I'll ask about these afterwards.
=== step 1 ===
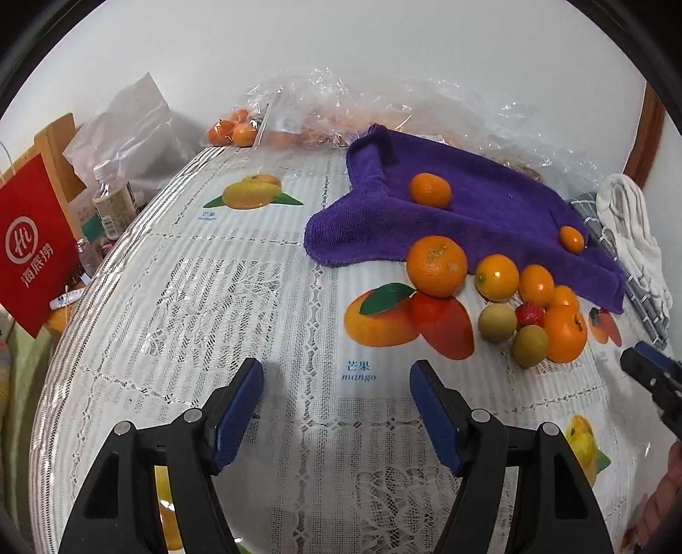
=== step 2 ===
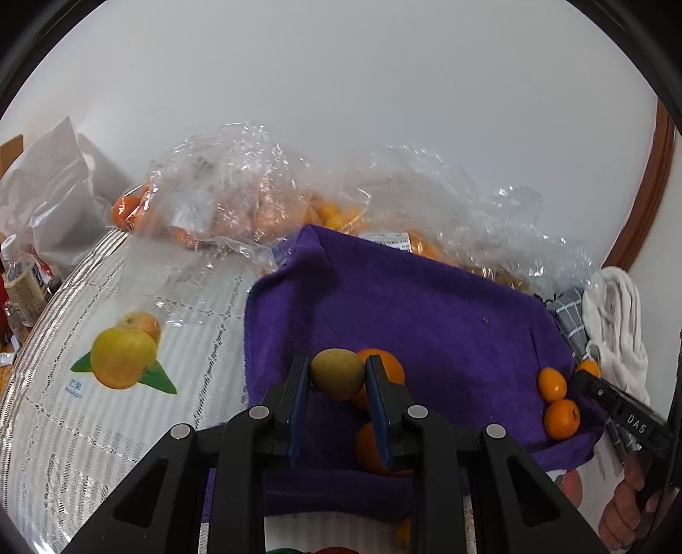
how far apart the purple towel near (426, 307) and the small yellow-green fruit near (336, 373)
0.166 m

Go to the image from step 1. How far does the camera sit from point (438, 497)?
0.086 m

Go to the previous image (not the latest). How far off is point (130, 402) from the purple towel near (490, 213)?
0.349 m

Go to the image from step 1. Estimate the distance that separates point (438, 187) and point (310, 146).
0.177 m

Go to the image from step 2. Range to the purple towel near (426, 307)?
0.253 m

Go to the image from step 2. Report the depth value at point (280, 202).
0.230 m

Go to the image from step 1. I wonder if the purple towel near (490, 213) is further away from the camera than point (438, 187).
yes

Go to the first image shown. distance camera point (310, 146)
0.292 m

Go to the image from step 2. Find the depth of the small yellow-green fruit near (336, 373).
0.114 m

